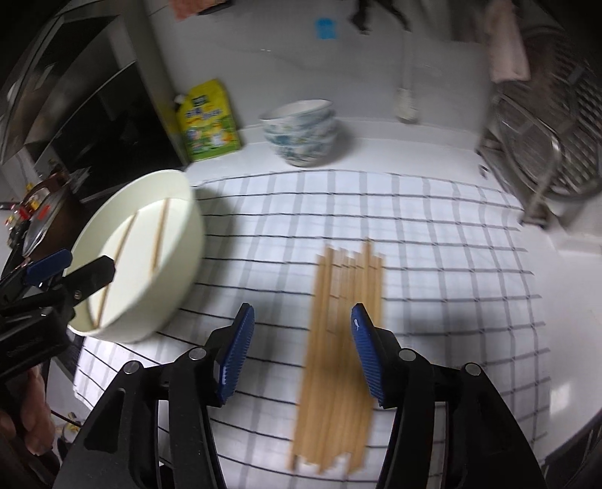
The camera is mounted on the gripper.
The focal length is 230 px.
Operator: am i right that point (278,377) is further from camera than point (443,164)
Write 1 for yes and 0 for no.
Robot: 0
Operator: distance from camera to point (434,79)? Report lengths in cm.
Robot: 28.5
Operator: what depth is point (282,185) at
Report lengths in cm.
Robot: 34.3
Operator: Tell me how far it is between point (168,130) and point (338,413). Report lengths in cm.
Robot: 55.5
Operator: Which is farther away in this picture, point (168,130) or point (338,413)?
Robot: point (168,130)
